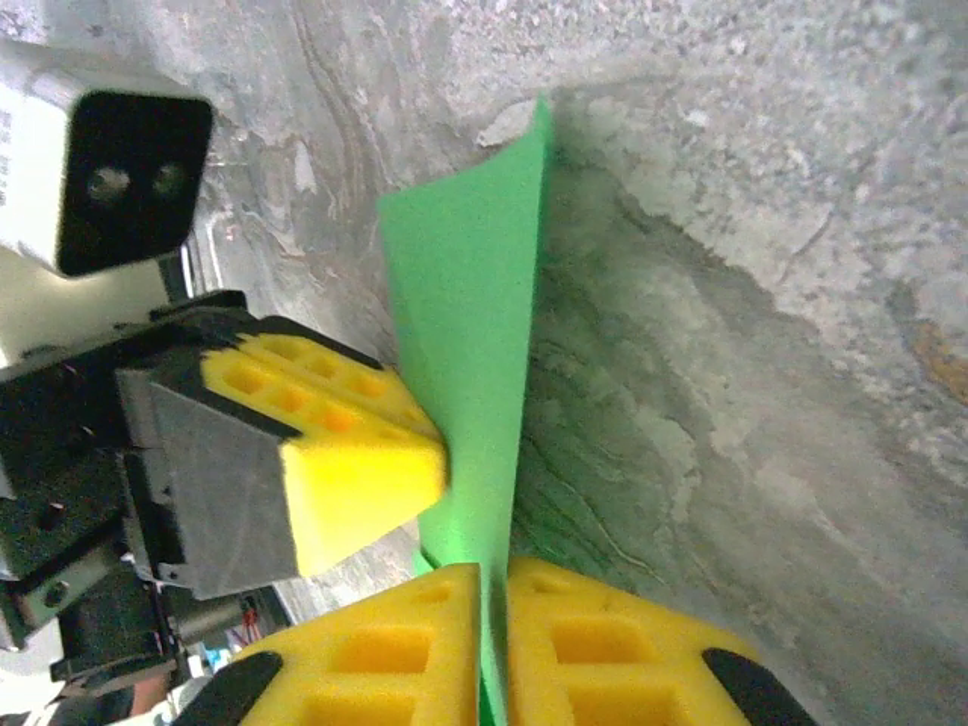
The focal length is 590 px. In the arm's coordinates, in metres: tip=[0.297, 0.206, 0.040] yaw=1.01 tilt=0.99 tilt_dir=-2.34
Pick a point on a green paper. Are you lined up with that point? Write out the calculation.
Green paper: pixel (462, 233)
Where the gripper would land if lowered straight down: (616, 532)
Gap right in the image: about -0.040 m
Gap up in the image: about 0.052 m
Image right, in the arm's axes = (cos(yaw), sin(yaw)) = (cos(1.01), sin(1.01)) = (0.532, 0.847)
Image up, in the arm's axes = (-sin(yaw), cos(yaw)) = (-0.847, 0.532)
Move = gap right * image right + gap up * image up = -0.040 * (0.532, 0.847) + 0.052 * (-0.847, 0.532) = (-0.065, -0.006) m
Goal = tip + move = (0.297, 0.206) + (-0.065, -0.006) = (0.232, 0.200) m
Length of the move = sqrt((-0.065)^2 + (-0.006)^2) = 0.065 m
Lined up (within 0.02 m)? 0.065 >= 0.02, so no
